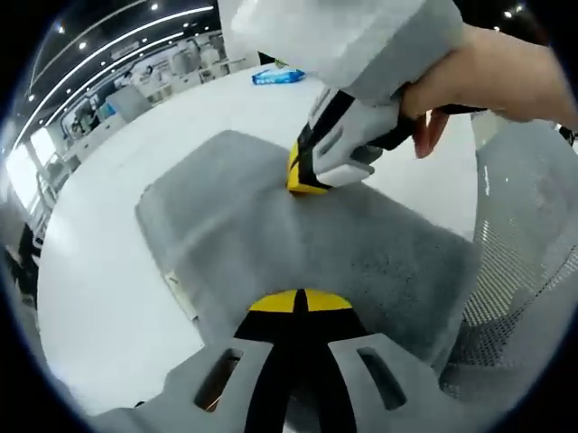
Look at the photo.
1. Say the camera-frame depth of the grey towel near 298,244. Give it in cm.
~13 centimeters.
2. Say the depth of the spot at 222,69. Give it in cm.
~287 centimeters.
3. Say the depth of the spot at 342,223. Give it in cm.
~13 centimeters.
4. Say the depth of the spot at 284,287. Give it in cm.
~11 centimeters.
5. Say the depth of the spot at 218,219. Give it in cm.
~15 centimeters.
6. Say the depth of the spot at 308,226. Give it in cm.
~14 centimeters.
